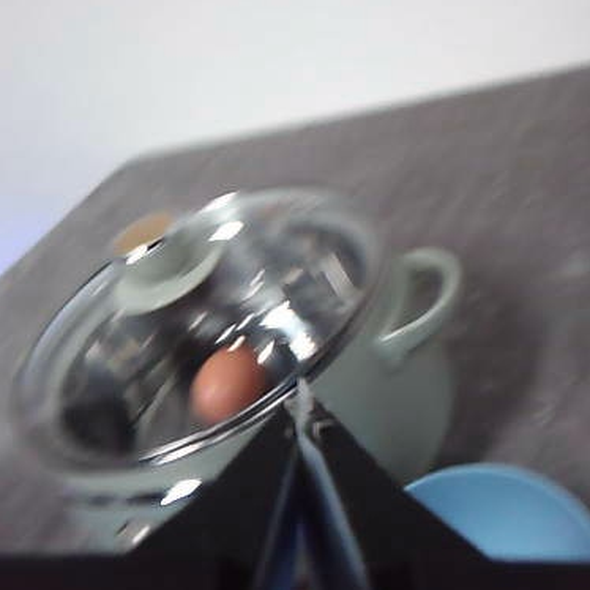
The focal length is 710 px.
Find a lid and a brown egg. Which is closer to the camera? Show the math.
Lid: pixel (197, 322), depth ~ 51.3 cm
Brown egg: pixel (229, 385), depth ~ 44.0 cm
Depths: 44.0 < 51.3
Closer: brown egg
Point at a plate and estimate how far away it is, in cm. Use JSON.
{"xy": [508, 511], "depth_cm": 34.4}
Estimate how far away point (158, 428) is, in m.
0.484
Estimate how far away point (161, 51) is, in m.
0.945
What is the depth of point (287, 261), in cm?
48.9
